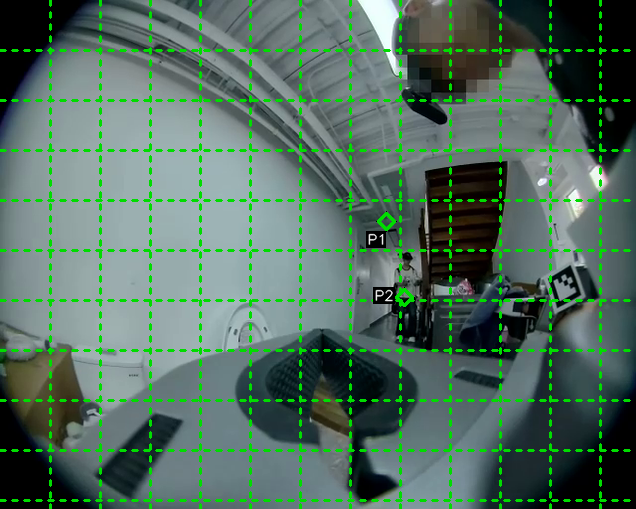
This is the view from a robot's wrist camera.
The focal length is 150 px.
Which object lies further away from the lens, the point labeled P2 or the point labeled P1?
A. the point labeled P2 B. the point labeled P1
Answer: B
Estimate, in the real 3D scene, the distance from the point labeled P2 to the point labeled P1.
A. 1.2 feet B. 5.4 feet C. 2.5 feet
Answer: B
